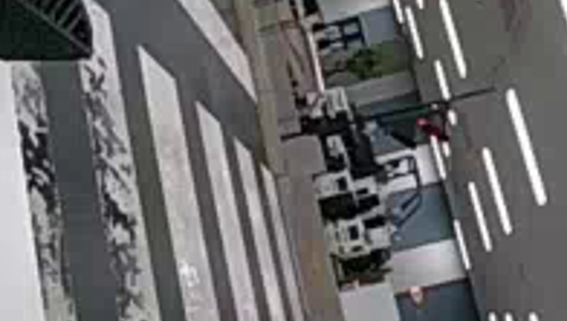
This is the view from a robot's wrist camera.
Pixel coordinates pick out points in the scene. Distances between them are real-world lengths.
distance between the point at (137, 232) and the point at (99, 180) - 0.35 m.
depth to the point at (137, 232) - 2.92 m.
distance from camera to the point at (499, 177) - 8.23 m.
